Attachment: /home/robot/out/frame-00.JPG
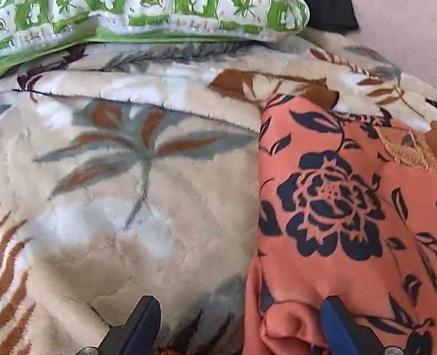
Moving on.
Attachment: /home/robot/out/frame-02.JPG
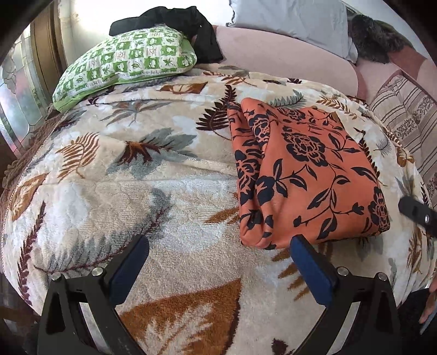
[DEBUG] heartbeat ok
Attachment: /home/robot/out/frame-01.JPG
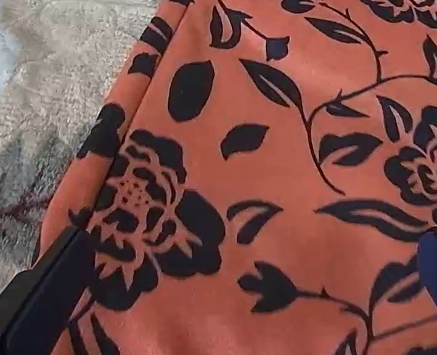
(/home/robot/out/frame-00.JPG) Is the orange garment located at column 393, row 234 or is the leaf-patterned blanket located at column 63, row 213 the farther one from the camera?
The leaf-patterned blanket
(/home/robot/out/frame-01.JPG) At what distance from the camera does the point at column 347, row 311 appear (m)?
0.135 m
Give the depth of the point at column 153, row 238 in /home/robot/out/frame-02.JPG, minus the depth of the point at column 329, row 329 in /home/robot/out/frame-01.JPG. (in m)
0.040 m
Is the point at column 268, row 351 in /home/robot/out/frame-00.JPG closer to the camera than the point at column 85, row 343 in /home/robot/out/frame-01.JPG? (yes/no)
Yes
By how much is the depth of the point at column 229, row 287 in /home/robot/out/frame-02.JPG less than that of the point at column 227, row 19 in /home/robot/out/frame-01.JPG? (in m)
0.033 m
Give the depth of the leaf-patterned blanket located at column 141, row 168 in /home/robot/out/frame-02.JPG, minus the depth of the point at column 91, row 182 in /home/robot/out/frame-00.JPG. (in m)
0.054 m
